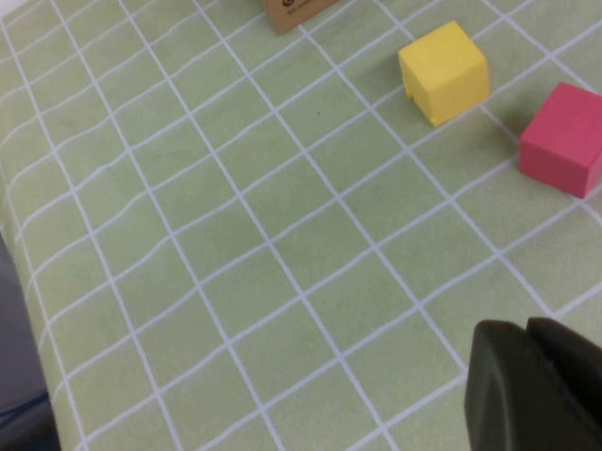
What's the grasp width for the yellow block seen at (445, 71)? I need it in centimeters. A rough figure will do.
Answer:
I'd estimate 5 cm.
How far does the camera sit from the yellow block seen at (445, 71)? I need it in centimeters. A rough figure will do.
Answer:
It's about 34 cm away.
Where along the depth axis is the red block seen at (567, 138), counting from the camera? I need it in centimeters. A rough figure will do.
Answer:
About 30 cm from the camera.
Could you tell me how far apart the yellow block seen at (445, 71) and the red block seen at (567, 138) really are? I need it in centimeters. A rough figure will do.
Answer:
It comes to 7 cm.
